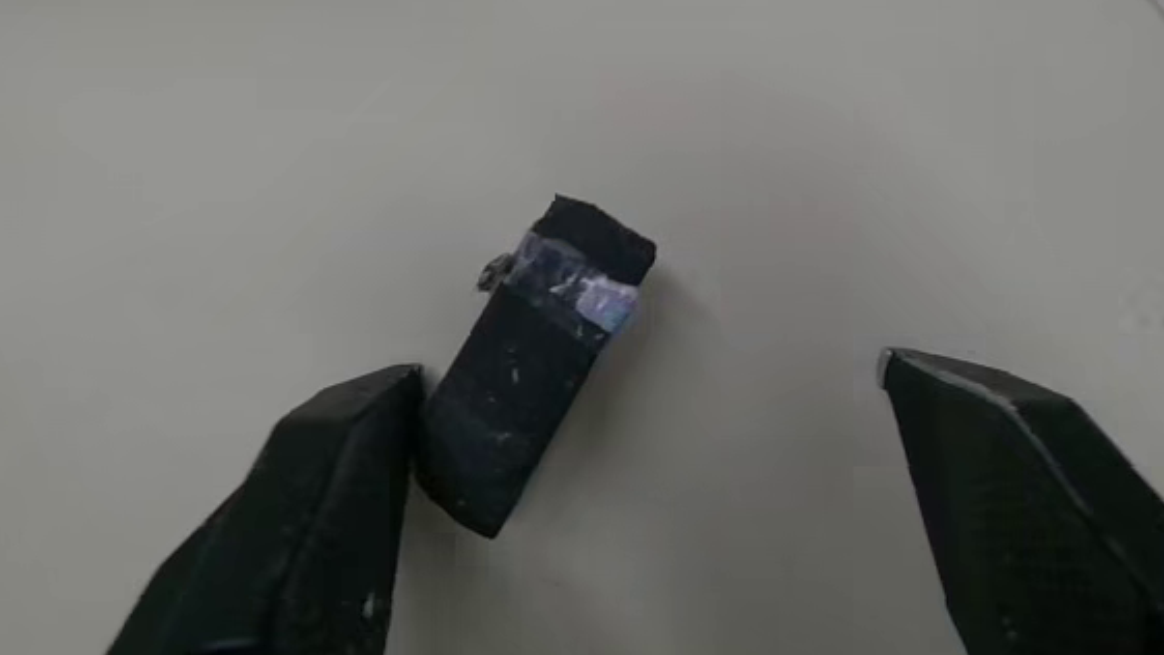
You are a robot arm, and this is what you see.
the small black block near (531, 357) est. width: 1.4 cm
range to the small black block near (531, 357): 9.0 cm
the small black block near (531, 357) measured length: 3.8 cm
